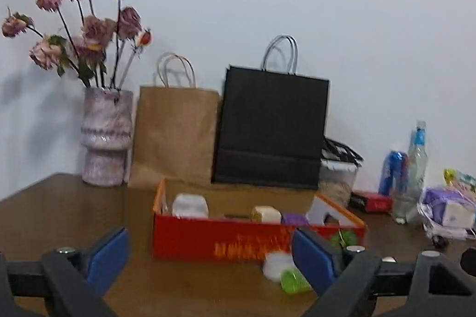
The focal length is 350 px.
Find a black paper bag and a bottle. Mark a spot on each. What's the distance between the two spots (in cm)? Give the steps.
Black paper bag: at (273, 116), depth ~ 80.3 cm
Bottle: at (406, 199), depth ~ 79.1 cm
Offset in the image plane ~ 41.9 cm
Depth offset = 80.3 - 79.1 = 1.2 cm
Total distance = sqrt(offset in the image plane**2 + depth offset**2) = sqrt(41.9**2 + 1.2**2) = 41.9 cm
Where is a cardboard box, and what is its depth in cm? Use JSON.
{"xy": [219, 236], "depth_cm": 47.2}
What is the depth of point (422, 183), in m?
0.878
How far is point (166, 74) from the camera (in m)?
0.893
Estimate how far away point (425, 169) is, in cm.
93.0
